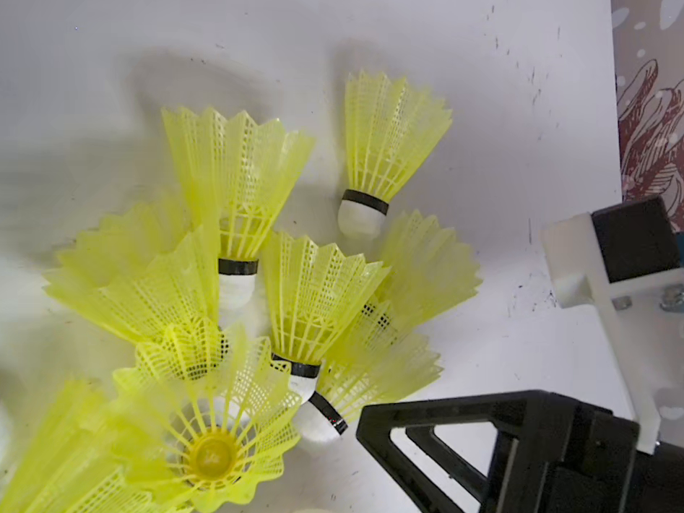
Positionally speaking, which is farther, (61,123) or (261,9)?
(261,9)

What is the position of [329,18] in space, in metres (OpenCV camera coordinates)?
(-0.007, -0.125, 0.290)

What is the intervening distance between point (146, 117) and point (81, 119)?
0.03 meters

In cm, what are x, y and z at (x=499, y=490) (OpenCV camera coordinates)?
(5.3, 7.4, 15.7)

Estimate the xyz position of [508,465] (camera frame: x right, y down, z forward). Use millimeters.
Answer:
(56, 66, 158)

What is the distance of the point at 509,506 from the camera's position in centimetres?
14.9

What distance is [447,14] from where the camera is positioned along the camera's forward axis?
1.209ft

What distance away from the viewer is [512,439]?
0.16 m

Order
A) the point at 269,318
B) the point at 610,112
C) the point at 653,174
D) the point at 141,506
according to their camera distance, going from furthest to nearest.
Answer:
the point at 653,174
the point at 610,112
the point at 269,318
the point at 141,506

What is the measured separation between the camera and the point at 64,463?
143 mm

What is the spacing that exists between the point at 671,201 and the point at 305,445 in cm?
57.9

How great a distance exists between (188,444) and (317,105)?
17.9cm

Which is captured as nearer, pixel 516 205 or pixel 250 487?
pixel 250 487

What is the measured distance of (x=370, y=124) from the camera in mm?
271

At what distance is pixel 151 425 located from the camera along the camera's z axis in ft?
0.57

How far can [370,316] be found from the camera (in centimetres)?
25.1

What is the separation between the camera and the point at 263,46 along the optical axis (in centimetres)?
25.7

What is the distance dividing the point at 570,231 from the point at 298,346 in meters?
0.12

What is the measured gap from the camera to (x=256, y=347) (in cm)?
22.4

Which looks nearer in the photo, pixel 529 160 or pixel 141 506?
pixel 141 506

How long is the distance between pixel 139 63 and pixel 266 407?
0.486 ft

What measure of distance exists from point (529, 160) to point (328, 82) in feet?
0.75

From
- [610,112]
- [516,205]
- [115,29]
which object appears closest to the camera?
[115,29]
